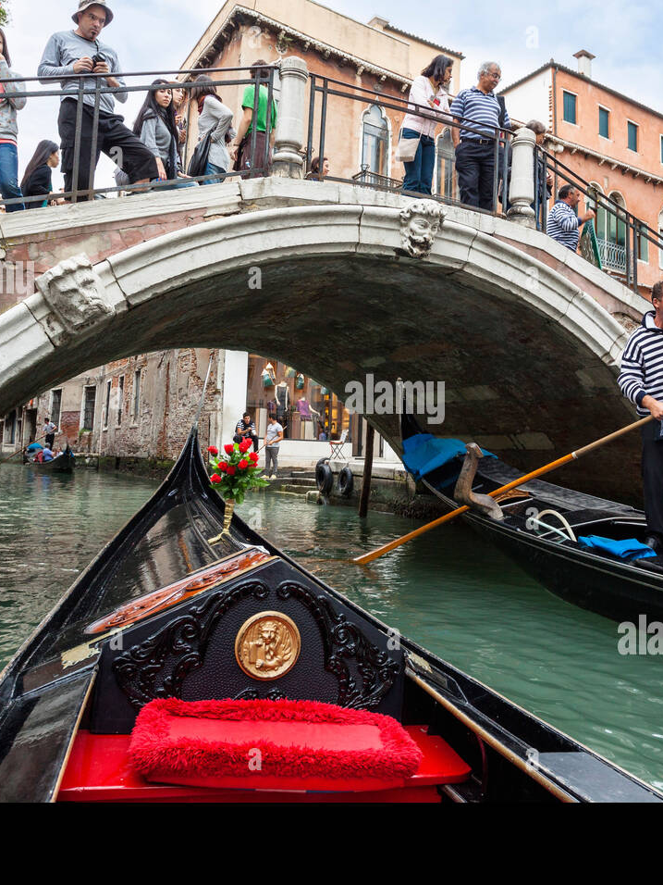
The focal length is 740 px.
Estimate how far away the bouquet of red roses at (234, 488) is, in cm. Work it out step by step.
Opposite edges: (213, 446), (213, 544)
Physical size ≈ 36.0 cm
Size in pixels = 544 - 446 = 98 px
Distance = focal length * physical size / size in pixels = 740 * 36.0 / 98 = 271.8 cm
